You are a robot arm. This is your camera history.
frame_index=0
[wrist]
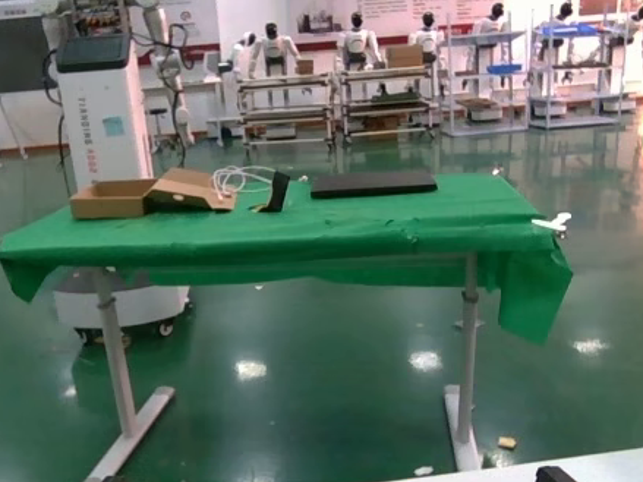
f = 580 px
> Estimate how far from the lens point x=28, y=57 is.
679 centimeters
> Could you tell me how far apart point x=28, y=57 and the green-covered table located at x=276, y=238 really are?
698 centimeters
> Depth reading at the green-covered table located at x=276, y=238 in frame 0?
118 centimeters
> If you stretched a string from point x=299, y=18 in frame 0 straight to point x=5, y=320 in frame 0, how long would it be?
548 centimeters
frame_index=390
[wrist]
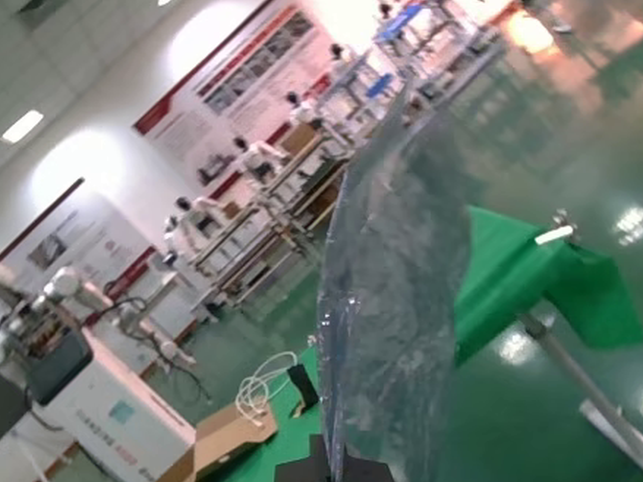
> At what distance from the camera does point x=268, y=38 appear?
912 centimeters
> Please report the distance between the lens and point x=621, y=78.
372 centimeters
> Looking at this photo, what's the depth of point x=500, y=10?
828 centimeters
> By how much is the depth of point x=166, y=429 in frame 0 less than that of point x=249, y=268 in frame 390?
629 centimeters
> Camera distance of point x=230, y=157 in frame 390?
904 centimeters
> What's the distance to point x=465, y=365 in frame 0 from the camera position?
152 centimeters
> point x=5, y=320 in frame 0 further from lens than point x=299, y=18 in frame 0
no
